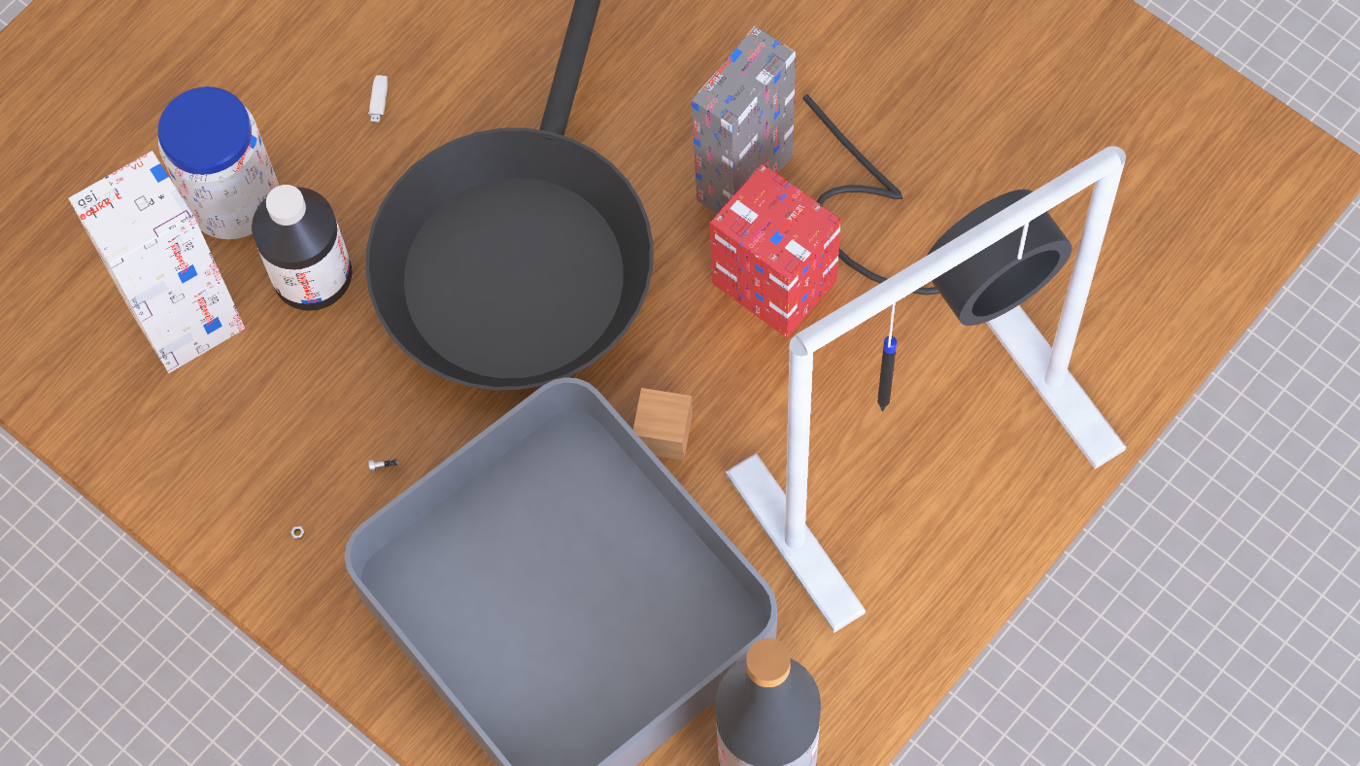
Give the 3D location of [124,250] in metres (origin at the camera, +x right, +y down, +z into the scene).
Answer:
(-0.423, -0.101, 2.038)

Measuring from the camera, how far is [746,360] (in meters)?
2.228

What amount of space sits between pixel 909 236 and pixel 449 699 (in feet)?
1.840

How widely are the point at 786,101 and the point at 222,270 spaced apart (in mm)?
502

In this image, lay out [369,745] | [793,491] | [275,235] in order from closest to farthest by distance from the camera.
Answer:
[793,491], [275,235], [369,745]

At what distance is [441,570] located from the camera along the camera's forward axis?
7.098 feet

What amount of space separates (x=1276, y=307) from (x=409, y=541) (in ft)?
4.572

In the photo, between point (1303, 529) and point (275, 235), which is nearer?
point (275, 235)

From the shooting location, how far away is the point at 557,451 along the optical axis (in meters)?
2.199

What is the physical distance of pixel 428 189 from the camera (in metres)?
2.271

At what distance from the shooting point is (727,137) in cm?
212.9

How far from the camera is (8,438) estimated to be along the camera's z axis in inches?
124.81

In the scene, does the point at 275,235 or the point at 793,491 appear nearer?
the point at 793,491

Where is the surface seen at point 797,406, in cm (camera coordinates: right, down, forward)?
(8.2, 1.7, 186.3)

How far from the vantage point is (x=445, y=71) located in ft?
7.672

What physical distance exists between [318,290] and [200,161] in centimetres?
14.7

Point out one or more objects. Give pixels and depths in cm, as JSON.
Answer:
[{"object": "plug", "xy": [378, 98], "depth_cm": 232.3}, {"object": "bolt", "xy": [381, 465], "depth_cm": 219.3}]

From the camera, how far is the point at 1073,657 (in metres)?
3.033
